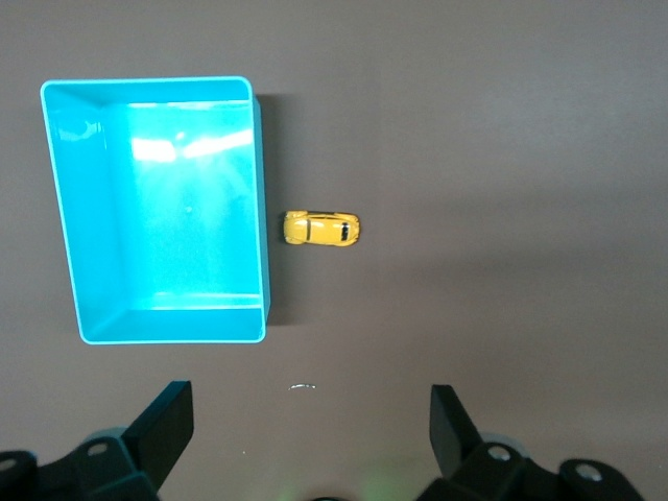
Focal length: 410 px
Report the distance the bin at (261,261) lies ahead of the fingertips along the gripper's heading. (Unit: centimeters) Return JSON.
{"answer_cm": 35.7}

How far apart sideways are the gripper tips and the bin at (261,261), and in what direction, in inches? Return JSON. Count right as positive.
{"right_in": -3.4}

